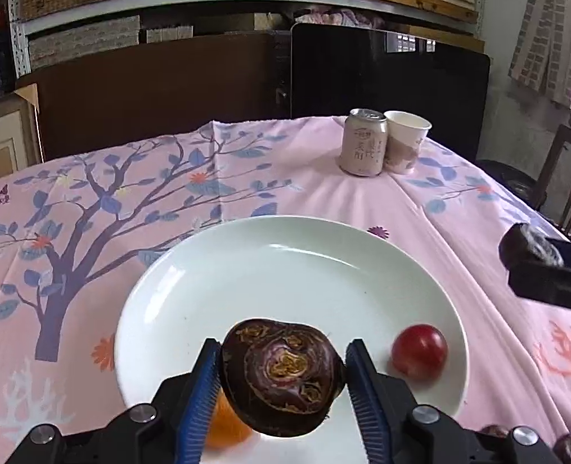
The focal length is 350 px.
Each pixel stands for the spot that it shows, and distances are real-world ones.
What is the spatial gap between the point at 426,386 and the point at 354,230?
0.529 ft

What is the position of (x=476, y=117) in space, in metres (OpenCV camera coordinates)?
(0.896, -0.557, 1.395)

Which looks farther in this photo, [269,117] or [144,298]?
[269,117]

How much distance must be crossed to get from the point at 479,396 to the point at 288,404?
0.211 m

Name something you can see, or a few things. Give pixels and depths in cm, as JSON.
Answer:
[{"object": "white plate", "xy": [198, 282], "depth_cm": 28.8}, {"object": "dark purple fruit", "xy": [283, 386], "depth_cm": 9.9}, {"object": "red fruit", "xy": [419, 359], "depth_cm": 21.1}]

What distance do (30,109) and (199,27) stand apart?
65.2 cm

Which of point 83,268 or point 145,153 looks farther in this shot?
point 145,153

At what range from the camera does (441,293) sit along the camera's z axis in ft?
0.872

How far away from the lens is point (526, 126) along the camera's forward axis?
4.192ft

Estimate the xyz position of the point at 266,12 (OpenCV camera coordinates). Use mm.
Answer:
(-68, -841, 1126)

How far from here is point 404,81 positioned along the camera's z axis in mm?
1213

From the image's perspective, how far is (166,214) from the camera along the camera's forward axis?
0.402m

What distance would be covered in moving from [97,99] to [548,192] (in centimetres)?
180.3

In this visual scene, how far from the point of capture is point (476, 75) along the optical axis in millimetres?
1289

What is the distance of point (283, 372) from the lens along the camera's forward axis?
4.05 inches

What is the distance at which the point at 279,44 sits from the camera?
109.4cm

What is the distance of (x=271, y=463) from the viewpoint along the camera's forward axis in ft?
0.575

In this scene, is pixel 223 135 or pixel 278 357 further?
pixel 223 135
